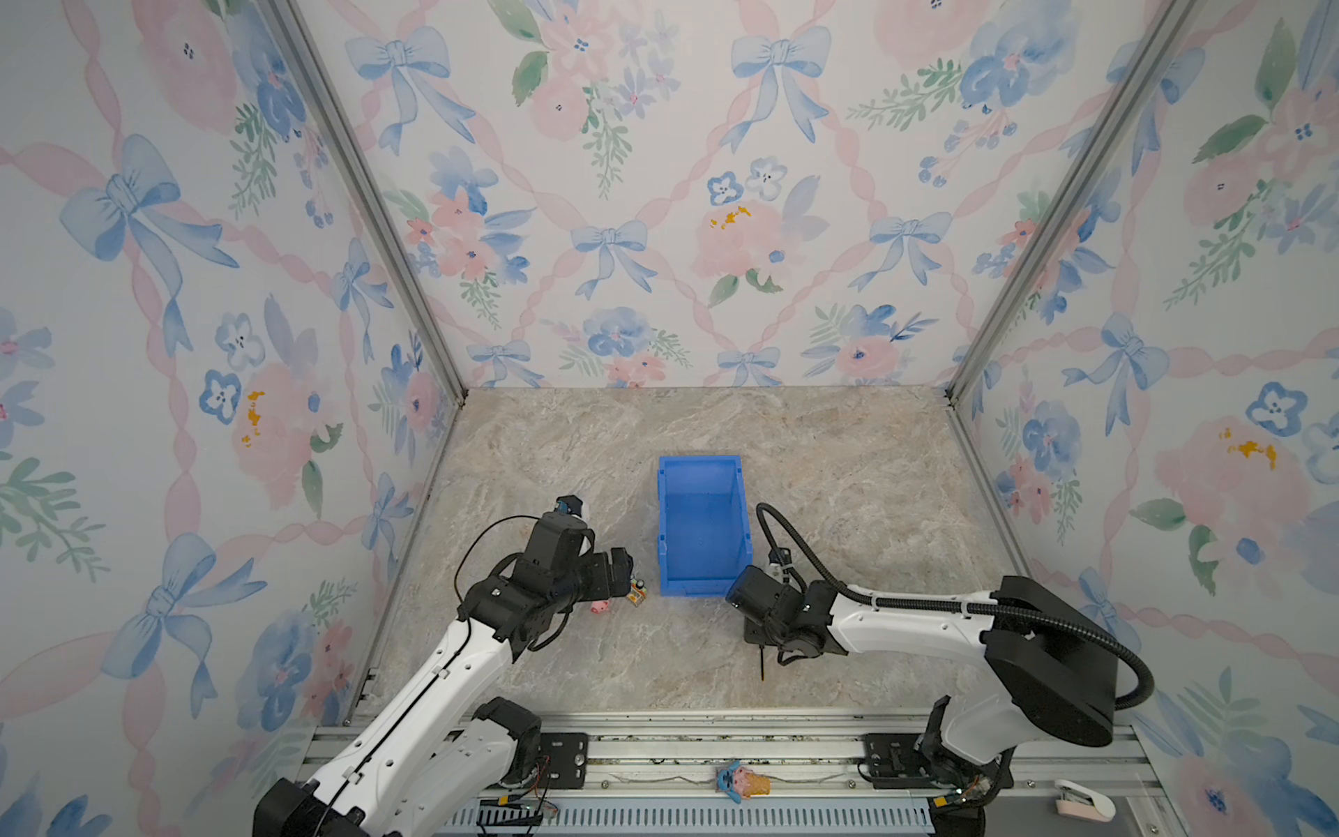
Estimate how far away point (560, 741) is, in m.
0.771
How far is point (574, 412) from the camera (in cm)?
118.8
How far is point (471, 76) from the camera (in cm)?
77.2
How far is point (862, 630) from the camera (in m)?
0.574
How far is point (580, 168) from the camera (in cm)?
87.6
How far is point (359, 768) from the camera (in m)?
0.422
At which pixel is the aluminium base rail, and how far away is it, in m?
(761, 772), 0.748 m
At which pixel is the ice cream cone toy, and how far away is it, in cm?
(738, 782), 71.3 cm
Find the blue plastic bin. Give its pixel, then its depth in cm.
(704, 537), 99.6 cm
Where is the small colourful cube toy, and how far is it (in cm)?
(637, 593), 89.3 cm
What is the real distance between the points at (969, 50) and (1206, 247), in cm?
41.7
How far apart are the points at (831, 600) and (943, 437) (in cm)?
68.5
